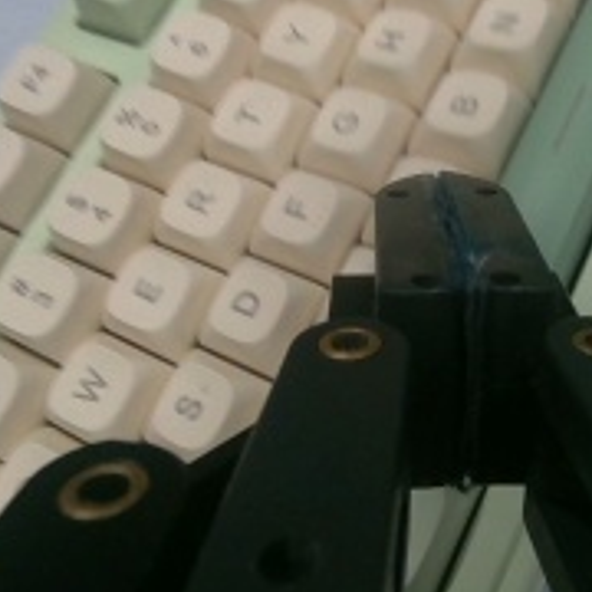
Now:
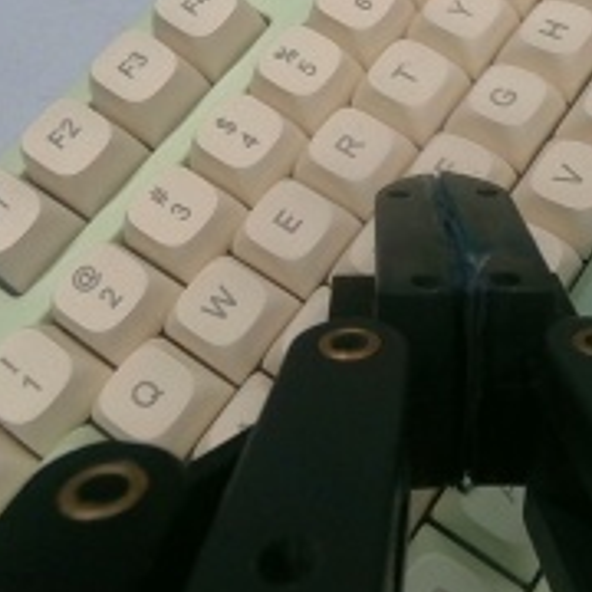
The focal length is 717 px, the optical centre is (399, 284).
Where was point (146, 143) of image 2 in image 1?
[12, 229]
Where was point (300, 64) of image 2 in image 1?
[143, 125]
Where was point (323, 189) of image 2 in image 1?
[182, 248]
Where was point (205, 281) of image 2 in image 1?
[74, 365]
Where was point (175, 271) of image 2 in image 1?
[53, 356]
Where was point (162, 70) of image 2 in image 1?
[8, 155]
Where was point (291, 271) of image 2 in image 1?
[155, 339]
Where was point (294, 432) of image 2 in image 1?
on the gripper
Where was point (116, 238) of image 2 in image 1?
out of view
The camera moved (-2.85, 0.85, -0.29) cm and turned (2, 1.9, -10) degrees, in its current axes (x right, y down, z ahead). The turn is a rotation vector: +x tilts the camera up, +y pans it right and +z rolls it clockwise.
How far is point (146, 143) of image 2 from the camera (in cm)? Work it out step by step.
In image 1: (12, 229)
Lens distortion: small
Without the rotation = (12, 229) rotated by (-2, -1.9, 10) degrees = (-4, 184)
Shift in x = -4 − 146 = -150 px
Pixels from centre = -4 − 399 = -403 px
Depth = (focal length × move right − pixels from centre × move ahead) / shift = (717 × (-2.85) − (-403) × (-0.29)) / (-150) = (-2043.45 − 116.87) / (-150) = -2160.32 / (-150) = 14.4 cm
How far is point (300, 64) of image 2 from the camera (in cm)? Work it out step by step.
In image 1: (143, 125)
Lens distortion: small
Without the rotation = (143, 125) rotated by (-2, -1.9, 10) degrees = (148, 105)
Shift in x = 148 − 300 = -152 px
Pixels from centre = 148 − 399 = -251 px
Depth = (focal length × move right − pixels from centre × move ahead) / shift = (717 × (-2.85) − (-251) × (-0.29)) / (-152) = (-2043.45 − 72.79) / (-152) = -2116.24 / (-152) = 13.9 cm
